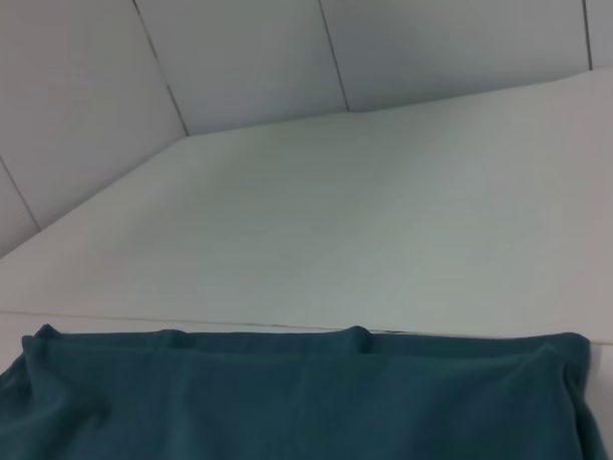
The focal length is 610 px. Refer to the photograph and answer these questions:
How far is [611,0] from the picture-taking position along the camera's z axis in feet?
2.70

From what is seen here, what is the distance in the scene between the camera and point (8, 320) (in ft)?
2.39

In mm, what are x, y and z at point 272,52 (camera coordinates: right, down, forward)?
(-60, -314, 1082)

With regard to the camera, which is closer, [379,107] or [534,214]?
[534,214]

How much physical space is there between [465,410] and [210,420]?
18.5cm

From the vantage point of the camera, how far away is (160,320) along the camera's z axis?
2.012ft

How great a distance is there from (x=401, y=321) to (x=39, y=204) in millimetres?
756

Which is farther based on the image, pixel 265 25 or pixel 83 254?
pixel 265 25

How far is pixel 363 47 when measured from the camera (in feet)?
3.28

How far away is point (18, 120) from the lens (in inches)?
39.06

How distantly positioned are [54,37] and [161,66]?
22.2 cm

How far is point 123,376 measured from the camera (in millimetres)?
542

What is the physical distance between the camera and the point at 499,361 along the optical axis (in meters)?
0.41

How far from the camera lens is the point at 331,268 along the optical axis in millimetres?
600

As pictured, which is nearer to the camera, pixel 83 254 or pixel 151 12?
pixel 83 254

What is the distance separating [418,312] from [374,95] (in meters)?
0.62

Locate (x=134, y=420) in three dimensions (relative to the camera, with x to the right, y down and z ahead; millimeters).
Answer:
(-134, 148, 479)

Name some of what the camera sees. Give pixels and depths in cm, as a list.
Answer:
- shirt (285, 406): 43.6 cm
